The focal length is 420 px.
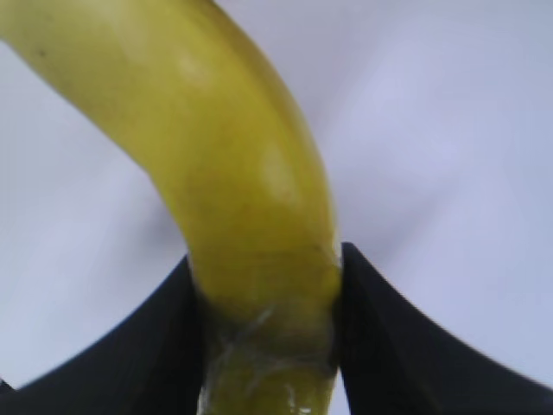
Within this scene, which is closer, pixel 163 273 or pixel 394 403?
pixel 394 403

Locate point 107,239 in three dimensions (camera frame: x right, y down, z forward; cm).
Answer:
(-6.4, 1.8, 15.9)

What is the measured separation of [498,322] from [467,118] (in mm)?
113

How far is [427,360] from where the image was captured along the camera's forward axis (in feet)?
0.224

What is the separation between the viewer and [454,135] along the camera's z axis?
0.157 m

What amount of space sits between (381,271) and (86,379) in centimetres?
14.1

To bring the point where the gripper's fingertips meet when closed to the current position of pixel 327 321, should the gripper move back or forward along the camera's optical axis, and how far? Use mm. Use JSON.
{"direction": "back", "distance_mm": 32}

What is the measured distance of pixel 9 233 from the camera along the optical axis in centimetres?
15.2

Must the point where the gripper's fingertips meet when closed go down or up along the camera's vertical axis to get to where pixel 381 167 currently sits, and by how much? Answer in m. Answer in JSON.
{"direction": "up", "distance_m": 0.035}

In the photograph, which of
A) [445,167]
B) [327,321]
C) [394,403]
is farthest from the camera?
[445,167]

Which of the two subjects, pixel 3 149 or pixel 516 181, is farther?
pixel 516 181

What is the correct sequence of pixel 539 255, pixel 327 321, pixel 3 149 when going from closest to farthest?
pixel 327 321 → pixel 3 149 → pixel 539 255

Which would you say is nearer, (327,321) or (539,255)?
(327,321)

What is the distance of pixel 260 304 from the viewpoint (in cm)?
8.1

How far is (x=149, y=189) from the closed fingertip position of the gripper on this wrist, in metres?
0.060

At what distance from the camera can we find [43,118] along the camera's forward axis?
0.443 ft

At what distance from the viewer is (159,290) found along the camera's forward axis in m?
0.093

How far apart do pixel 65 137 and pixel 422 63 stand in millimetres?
120

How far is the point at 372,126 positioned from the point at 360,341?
0.084 meters

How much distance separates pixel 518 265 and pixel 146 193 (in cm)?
16.5

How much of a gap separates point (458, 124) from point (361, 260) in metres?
0.078

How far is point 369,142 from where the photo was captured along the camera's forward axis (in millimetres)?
154

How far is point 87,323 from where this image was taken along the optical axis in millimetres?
175

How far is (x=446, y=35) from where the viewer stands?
5.46 inches

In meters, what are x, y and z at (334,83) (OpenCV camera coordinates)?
(0.019, -0.036, 0.142)

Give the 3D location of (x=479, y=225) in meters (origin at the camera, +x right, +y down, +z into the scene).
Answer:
(0.084, 0.014, 0.179)

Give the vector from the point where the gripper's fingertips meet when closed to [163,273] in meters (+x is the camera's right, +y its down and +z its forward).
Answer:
(-0.044, 0.007, 0.047)
